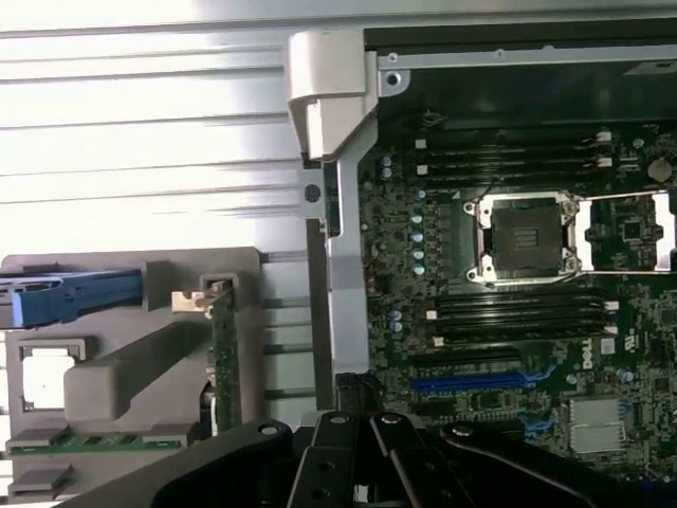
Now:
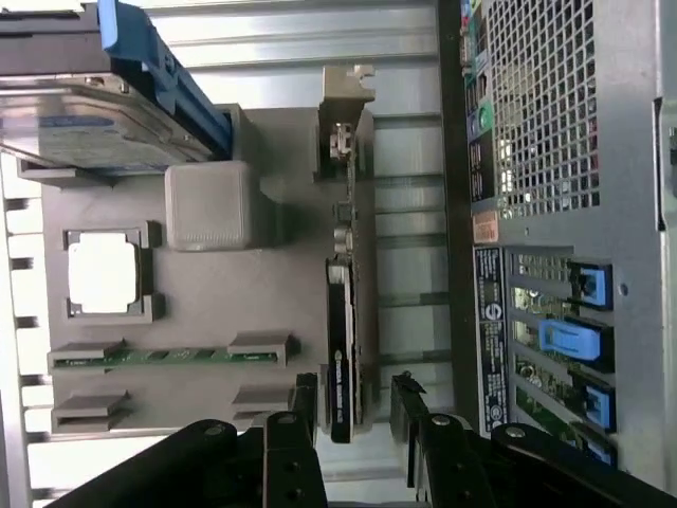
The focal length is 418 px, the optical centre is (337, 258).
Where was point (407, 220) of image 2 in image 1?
[288, 332]
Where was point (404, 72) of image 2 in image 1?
[284, 219]
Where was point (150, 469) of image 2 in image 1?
on the gripper
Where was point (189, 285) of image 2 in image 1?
hidden
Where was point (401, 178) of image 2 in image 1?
[280, 300]
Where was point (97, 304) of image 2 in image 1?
[45, 401]
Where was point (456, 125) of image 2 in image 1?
[318, 266]
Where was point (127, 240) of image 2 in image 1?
[69, 354]
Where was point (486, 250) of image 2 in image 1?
hidden
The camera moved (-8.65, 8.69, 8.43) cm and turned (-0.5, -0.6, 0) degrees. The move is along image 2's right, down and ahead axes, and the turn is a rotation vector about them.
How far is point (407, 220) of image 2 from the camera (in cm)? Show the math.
Match in image 1: (288, 332)
Lens distortion: small
Without the rotation = (288, 332) rotated by (0.5, 0.6, 0) degrees = (293, 328)
Parallax in x = 293 - 407 = -114 px
Pixels from centre = 293 - 337 = -44 px
Depth = (focal length · move right - pixels from centre · move ahead) / parallax = (418 · (-8.65) - (-44) · 8.43) / (-114) = (-3615.7 - (-370.92)) / (-114) = -3244.78 / (-114) = 28.5 cm
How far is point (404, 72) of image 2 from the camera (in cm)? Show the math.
Match in image 1: (284, 219)
Lens distortion: small
Without the rotation = (284, 219) rotated by (0.5, 0.6, 0) degrees = (288, 215)
Parallax in y = 215 - 72 = 143 px
Pixels from centre = 215 - 258 = -43 px
Depth = (focal length · move down - pixels from centre · move ahead) / parallax = (418 · 8.69 - (-43) · 8.43) / 143 = (3632.42 - (-362.49)) / 143 = 3994.91 / 143 = 27.9 cm
